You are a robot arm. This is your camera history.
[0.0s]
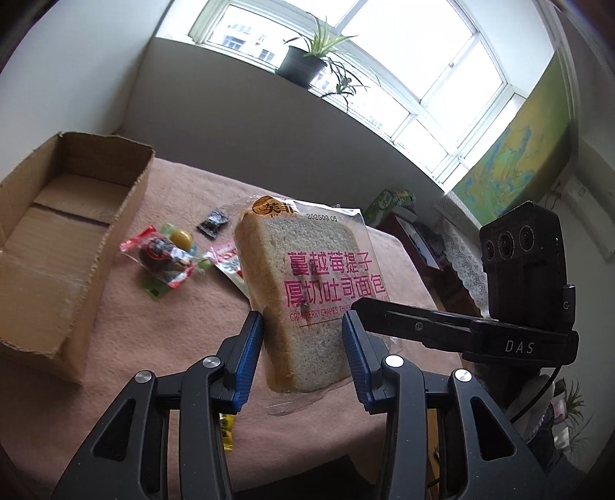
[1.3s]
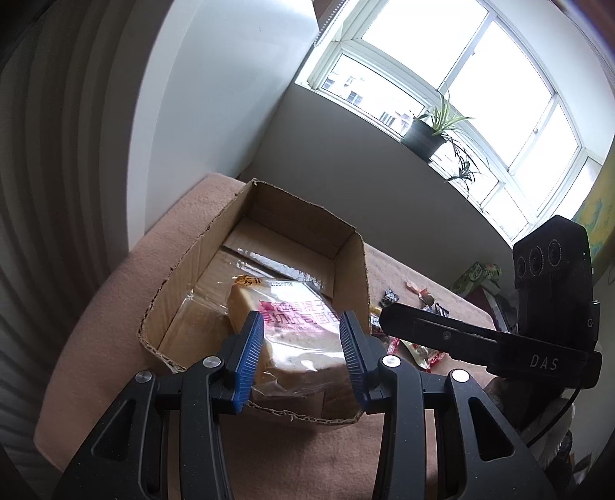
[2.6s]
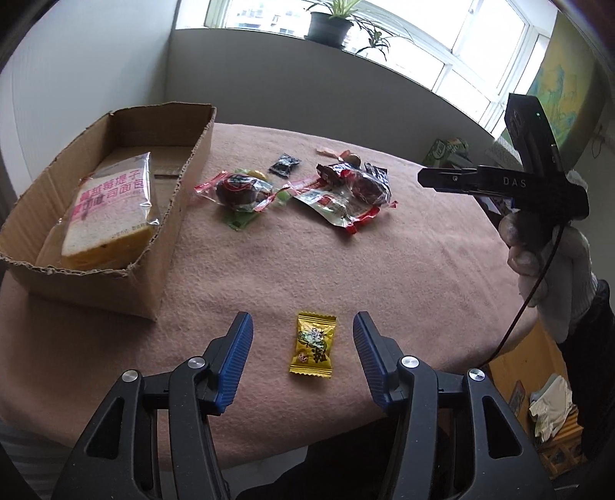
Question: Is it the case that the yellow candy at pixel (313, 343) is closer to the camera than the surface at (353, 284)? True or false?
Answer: True

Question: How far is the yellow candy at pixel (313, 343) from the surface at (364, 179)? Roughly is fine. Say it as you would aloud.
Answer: Twenty centimetres

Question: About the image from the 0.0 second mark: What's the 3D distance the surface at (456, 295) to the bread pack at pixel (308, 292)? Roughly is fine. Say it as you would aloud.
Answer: One hundred fifty-two centimetres

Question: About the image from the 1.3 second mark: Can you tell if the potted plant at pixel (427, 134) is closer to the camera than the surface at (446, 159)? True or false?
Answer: True

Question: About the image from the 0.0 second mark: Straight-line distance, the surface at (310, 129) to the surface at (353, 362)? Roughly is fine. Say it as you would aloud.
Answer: Eighty-one centimetres

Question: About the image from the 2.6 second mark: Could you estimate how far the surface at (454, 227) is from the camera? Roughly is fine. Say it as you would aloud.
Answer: Thirty-four centimetres

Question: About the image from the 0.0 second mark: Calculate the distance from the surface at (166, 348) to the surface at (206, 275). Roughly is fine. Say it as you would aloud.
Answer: Nine centimetres

